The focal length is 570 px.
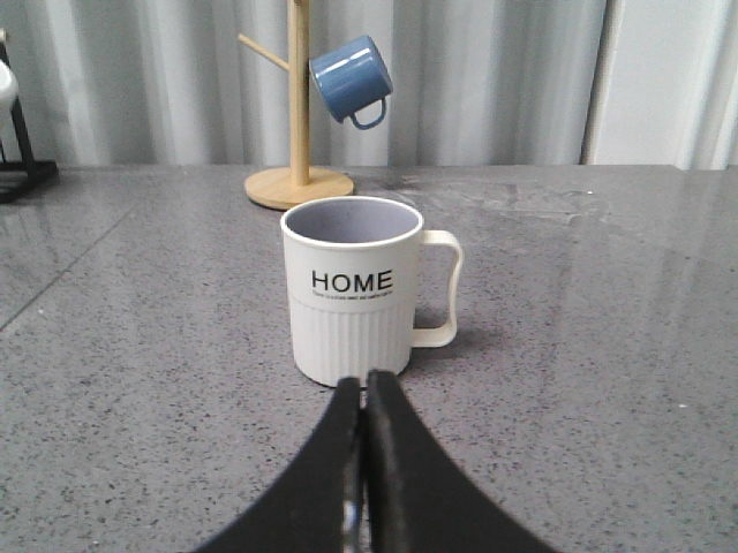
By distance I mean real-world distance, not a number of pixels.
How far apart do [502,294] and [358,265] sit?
0.186 metres

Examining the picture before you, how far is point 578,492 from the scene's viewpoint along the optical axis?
27.3 cm

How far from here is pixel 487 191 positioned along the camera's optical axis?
67.5 centimetres

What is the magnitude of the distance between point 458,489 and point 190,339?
339mm

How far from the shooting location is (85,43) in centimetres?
71.0

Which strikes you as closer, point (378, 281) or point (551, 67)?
point (378, 281)

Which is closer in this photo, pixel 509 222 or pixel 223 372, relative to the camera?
pixel 223 372

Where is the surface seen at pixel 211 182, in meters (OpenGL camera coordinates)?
(-0.188, 0.099, -0.697)

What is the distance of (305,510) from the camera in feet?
0.224

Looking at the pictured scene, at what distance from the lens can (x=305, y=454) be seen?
8.3 centimetres

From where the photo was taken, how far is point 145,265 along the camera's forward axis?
0.488m

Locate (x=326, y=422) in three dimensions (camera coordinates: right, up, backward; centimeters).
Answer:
(-0.6, -2.6, -9.2)

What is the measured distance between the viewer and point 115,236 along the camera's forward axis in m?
0.541

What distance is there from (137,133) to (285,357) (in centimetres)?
54.0

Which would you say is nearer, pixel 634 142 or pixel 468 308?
pixel 468 308

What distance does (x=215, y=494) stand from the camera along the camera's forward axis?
0.269 metres

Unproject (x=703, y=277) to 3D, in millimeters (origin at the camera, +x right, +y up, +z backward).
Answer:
(282, -12, -478)

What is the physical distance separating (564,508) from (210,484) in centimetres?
16.7

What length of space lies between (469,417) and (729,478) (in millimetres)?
128

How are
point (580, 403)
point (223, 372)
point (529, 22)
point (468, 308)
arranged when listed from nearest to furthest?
1. point (580, 403)
2. point (223, 372)
3. point (468, 308)
4. point (529, 22)

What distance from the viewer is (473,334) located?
0.395 m

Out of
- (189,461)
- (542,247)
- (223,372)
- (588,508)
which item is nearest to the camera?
(588,508)

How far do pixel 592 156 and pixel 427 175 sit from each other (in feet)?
0.795
